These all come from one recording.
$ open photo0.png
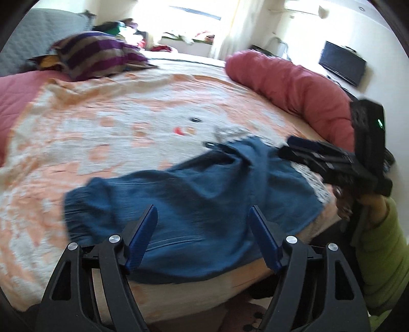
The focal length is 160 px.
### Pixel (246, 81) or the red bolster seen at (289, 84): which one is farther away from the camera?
Pixel (246, 81).

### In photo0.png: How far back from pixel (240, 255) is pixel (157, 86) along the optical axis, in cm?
Approx. 36.6 cm.

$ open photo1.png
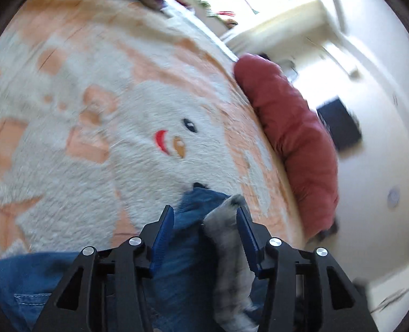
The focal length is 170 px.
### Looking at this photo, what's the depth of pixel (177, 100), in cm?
Approx. 27.3 cm.

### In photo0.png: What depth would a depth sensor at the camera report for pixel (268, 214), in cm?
Approx. 23.9 cm.

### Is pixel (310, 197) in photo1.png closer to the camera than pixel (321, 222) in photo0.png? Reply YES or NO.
NO.

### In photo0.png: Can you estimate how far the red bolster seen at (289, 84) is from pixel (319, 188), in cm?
Approx. 60.2 cm.

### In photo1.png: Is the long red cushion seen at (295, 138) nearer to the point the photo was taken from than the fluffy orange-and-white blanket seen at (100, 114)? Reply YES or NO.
NO.

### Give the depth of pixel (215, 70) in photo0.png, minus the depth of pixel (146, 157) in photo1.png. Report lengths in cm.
83.7 cm.

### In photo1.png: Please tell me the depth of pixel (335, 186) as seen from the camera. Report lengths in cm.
Approx. 67.6 cm.

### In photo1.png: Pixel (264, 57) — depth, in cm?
Approx. 260.1 cm.

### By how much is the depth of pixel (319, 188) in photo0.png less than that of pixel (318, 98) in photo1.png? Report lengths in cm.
179.8 cm.

